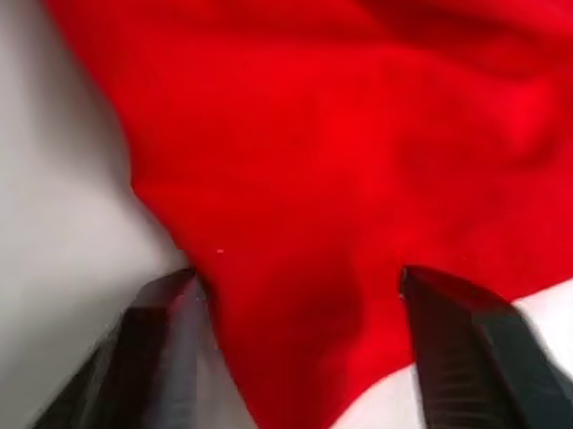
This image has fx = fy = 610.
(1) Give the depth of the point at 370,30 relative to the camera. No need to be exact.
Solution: 12 cm.
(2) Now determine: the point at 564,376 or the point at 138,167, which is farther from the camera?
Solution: The point at 138,167.
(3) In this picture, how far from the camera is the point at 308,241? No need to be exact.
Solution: 11 cm.
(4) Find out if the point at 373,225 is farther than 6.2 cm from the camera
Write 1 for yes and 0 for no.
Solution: 1
